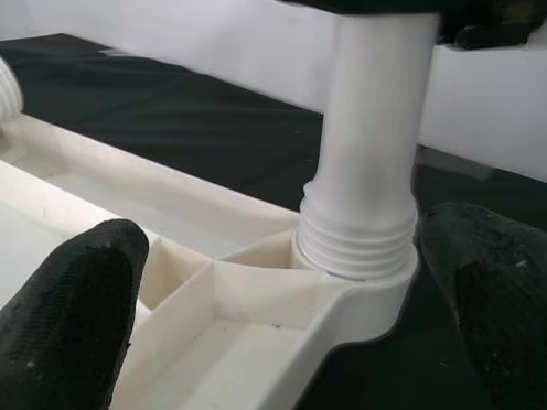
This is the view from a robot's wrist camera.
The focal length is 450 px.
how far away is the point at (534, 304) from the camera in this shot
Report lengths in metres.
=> 0.069 m
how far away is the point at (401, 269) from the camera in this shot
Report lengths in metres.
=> 0.211 m
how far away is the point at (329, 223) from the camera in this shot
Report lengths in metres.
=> 0.204 m
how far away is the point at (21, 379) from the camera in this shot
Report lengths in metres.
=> 0.058 m
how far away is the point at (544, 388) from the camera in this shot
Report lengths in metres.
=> 0.066 m
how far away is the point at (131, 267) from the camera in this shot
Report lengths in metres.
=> 0.087 m
